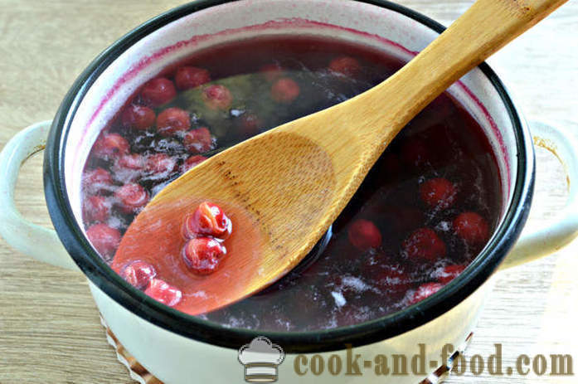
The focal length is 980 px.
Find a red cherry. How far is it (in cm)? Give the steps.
Location: (425, 245)
Endpoints: (403, 243), (446, 249)
Span in pixels = sqrt((446 - 403)**2 + (249 - 243)**2) = 43 px
Real span ~ 1.8 cm
Distance = focal length * real span / span in pixels = 980 * 1.8 / 43 = 41.0 cm
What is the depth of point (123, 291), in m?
0.340
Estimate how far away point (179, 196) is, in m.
0.412
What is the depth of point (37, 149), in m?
0.412
